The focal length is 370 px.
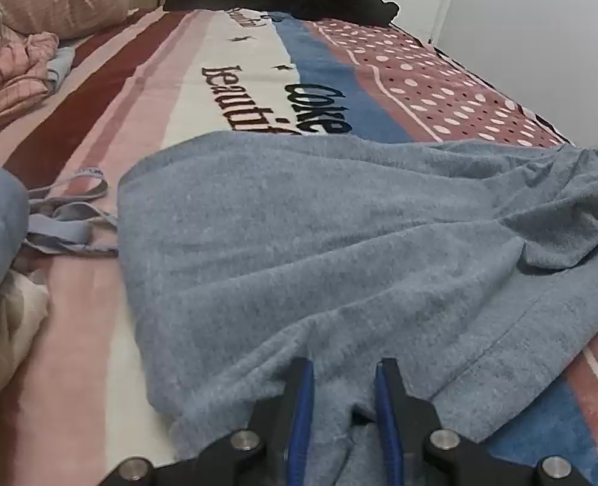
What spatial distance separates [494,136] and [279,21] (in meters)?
0.629

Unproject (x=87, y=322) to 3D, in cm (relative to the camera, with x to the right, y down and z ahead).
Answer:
(-9.9, 3.4, 14.9)

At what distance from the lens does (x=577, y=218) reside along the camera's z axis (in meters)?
0.185

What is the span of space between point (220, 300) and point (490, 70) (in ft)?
8.296

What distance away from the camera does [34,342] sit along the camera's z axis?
0.136 m

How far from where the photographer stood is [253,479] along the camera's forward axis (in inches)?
2.62

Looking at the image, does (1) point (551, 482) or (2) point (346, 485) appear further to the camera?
(2) point (346, 485)

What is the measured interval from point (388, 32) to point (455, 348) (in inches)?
36.01

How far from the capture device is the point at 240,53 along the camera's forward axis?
502mm

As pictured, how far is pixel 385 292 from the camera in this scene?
0.145 m

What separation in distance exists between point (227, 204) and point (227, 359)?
0.077m

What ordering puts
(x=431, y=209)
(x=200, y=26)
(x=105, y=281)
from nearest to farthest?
(x=105, y=281)
(x=431, y=209)
(x=200, y=26)

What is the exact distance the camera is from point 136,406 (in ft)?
0.408

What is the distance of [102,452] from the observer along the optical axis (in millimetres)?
108

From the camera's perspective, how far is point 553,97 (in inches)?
60.29

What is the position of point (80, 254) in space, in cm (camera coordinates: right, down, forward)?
(-12.0, 0.4, 17.8)

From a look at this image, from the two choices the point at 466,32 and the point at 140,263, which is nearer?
the point at 140,263

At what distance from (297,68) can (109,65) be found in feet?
0.931

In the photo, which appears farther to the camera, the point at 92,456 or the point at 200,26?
the point at 200,26

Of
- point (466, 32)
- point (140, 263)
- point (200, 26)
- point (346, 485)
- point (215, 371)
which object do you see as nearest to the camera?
point (346, 485)

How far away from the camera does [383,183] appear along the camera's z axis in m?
0.216

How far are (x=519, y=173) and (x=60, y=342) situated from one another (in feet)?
0.999

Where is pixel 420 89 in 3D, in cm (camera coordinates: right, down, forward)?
(16.1, -21.5, 46.1)
